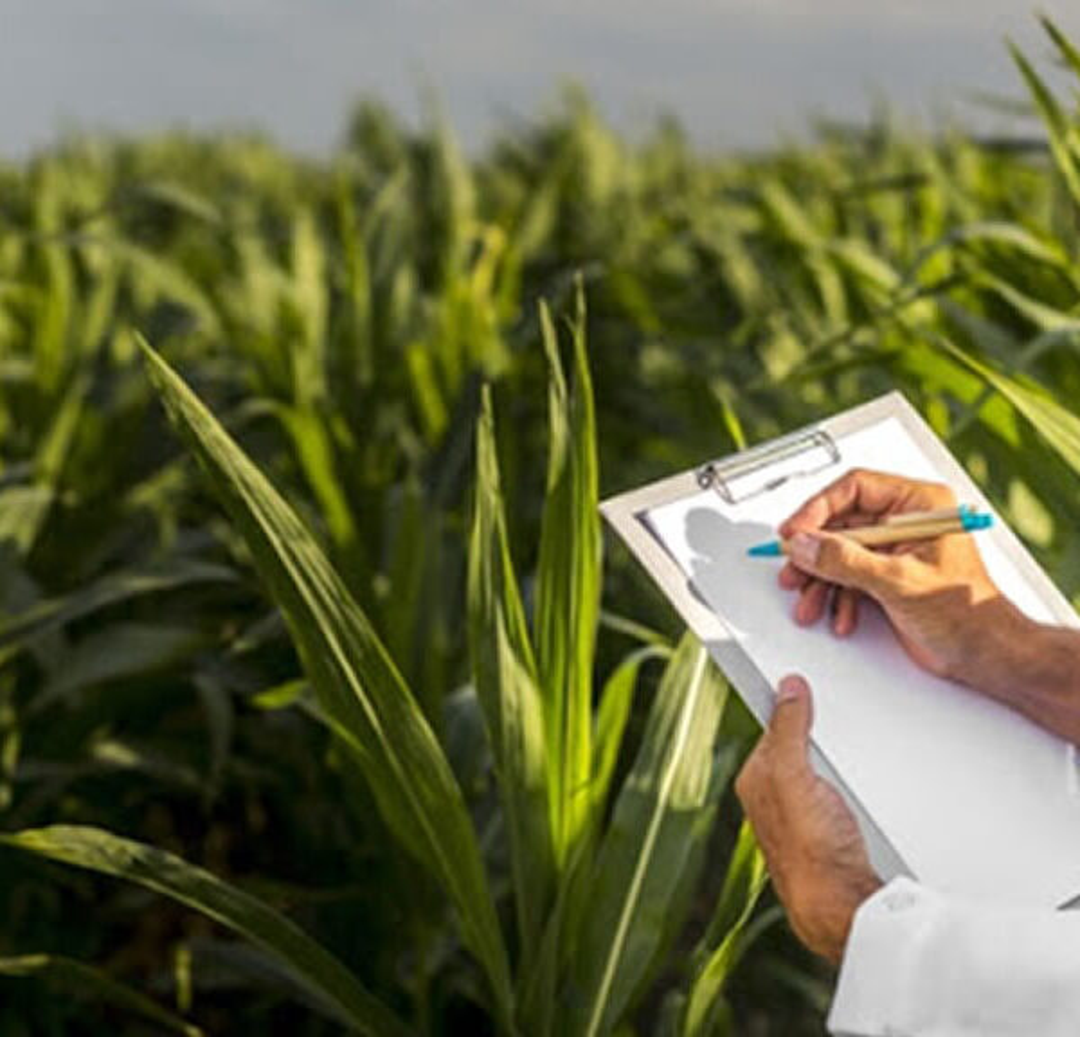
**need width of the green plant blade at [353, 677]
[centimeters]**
4.8 centimeters

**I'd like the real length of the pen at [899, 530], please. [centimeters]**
14.0 centimeters

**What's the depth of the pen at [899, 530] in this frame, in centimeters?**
191.3 centimeters

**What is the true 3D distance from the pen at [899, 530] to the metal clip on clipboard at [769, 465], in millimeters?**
92 millimeters

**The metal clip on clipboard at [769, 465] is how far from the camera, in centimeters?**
196.0 centimeters

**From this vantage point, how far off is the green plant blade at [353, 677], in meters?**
2.028 meters

